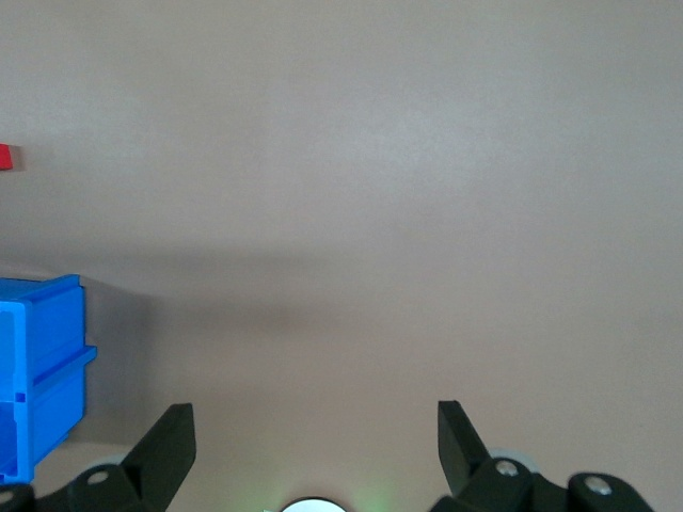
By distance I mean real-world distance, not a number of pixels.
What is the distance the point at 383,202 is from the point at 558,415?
1.501 feet

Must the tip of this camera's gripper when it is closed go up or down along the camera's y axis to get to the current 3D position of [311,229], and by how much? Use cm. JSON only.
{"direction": "up", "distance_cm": 10.2}

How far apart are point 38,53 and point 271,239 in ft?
1.397

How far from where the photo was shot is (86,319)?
655 millimetres

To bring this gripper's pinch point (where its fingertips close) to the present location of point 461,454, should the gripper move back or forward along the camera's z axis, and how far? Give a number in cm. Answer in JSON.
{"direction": "back", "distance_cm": 4.7}

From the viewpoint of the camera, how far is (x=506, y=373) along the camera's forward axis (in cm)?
66.6

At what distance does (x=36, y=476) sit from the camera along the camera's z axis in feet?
2.302

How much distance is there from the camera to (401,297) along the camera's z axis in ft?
2.121

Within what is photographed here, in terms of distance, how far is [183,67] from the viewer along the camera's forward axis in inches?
23.34

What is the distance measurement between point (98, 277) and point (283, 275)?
292 mm

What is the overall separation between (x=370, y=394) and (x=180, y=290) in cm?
34.7

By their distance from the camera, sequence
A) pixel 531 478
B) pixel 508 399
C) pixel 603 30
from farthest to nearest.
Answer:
1. pixel 508 399
2. pixel 603 30
3. pixel 531 478

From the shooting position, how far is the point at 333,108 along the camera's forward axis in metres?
0.601

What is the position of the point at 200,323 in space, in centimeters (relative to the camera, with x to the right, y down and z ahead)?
(-23.0, 10.5, 65.7)

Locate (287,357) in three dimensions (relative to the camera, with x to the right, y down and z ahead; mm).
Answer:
(-91, 161, 665)

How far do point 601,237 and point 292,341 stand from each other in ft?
1.658

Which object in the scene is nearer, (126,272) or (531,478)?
(531,478)

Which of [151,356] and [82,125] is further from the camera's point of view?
[151,356]

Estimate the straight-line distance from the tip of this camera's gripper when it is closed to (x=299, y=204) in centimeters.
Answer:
48.4

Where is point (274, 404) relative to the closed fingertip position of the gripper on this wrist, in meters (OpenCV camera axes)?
(-0.104, 0.183, 0.515)

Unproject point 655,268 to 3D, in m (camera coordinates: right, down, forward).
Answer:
(0.484, 0.016, 0.635)

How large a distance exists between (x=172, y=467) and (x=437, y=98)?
23.05 inches

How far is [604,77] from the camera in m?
0.590

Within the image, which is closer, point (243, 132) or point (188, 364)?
point (243, 132)

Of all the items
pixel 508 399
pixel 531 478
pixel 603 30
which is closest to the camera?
pixel 531 478

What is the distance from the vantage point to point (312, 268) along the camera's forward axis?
640 millimetres

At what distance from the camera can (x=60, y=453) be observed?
2.277 ft
